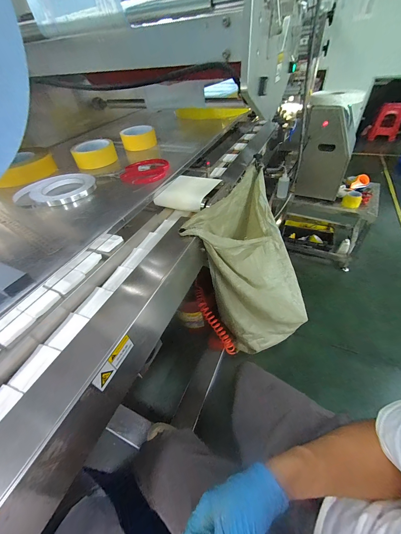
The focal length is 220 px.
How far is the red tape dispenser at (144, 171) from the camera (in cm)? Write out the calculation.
Endpoints: (120, 178), (169, 167)
Physical span: about 10.5 cm
Span in pixels = sqrt((169 - 120)^2 + (178 - 167)^2) = 50 px
Depth = focal length * physical span / span in pixels = 220 * 10.5 / 50 = 46.2 cm
